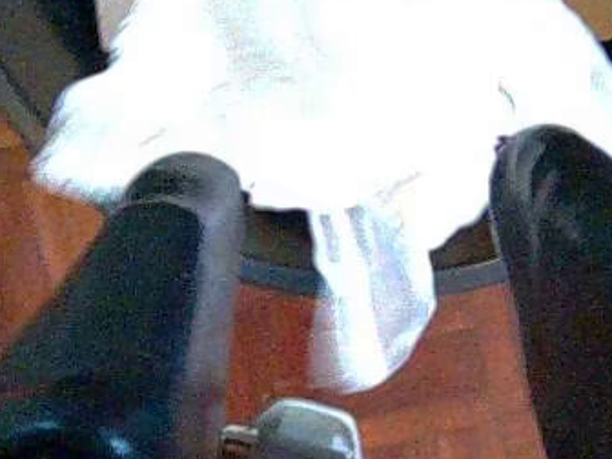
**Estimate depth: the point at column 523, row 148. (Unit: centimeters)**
9.0 centimeters

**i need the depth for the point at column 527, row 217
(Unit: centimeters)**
8.4 centimeters

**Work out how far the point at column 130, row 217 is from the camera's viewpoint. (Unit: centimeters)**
7.5 centimeters

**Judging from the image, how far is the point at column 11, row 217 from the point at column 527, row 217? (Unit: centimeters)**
55.6 centimeters

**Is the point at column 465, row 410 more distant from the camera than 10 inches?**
yep

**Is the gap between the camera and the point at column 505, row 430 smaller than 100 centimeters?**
yep

